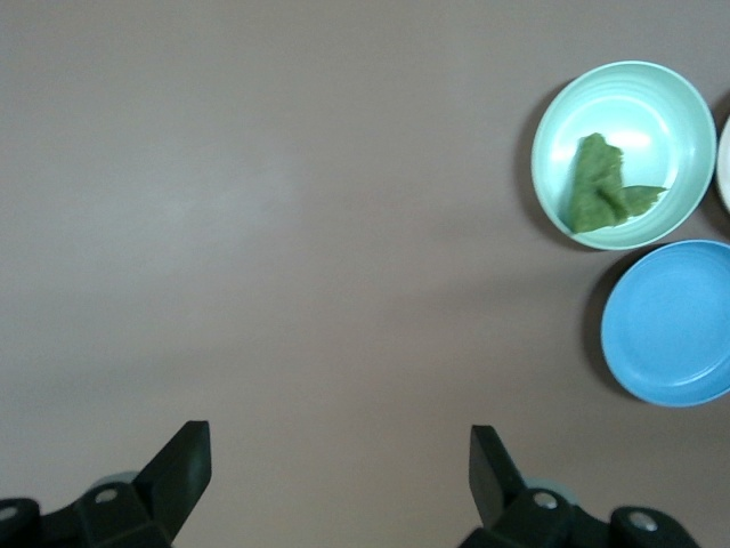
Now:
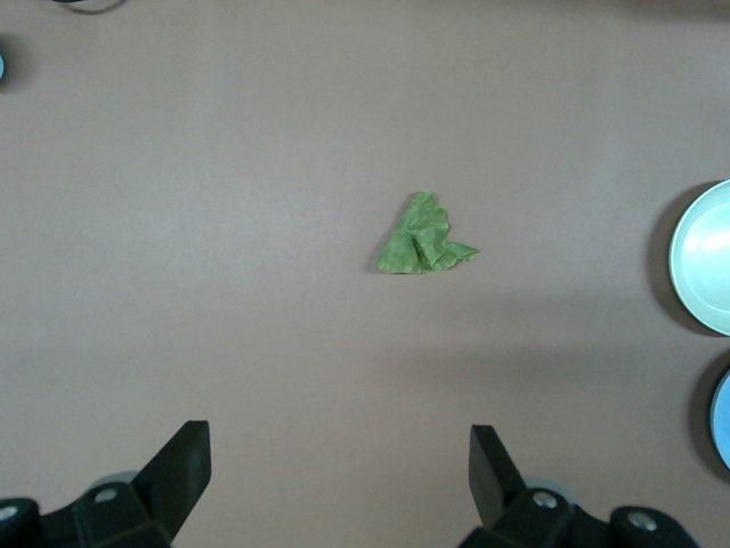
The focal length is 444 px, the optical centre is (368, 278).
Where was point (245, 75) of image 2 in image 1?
[21, 46]
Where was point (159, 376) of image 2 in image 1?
[20, 397]
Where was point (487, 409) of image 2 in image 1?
[370, 369]
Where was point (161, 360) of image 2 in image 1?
[18, 380]
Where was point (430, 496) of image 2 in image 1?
[329, 465]
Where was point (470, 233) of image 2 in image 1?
[315, 185]
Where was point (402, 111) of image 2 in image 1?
[211, 58]
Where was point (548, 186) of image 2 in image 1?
[391, 116]
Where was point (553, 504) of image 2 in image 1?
on the gripper
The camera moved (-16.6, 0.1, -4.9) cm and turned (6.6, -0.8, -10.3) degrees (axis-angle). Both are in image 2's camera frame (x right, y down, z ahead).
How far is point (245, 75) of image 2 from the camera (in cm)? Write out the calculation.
Match in image 1: (21, 46)
Lens distortion: small
Without the rotation = (21, 46) rotated by (-6.6, 0.8, 10.3) degrees = (90, 57)
Disparity in x = 90 − 245 = -155 px
Pixels from centre = 90 − 368 = -278 px
Depth = (focal length × move right − pixels from centre × move ahead) / disparity = (444 × (-16.6) − (-278) × (-4.9)) / (-155) = (-7370.4 − 1362.2) / (-155) = -8732.6 / (-155) = 56.3 cm
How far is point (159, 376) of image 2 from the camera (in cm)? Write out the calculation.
Match in image 1: (20, 397)
Lens distortion: small
Without the rotation = (20, 397) rotated by (-6.6, 0.8, 10.3) degrees = (-1, 386)
Disparity in x = -1 − 159 = -160 px
Pixels from centre = -1 − 368 = -369 px
Depth = (focal length × move right − pixels from centre × move ahead) / disparity = (444 × (-16.6) − (-369) × (-4.9)) / (-160) = (-7370.4 − 1808.1) / (-160) = -9178.5 / (-160) = 57.4 cm
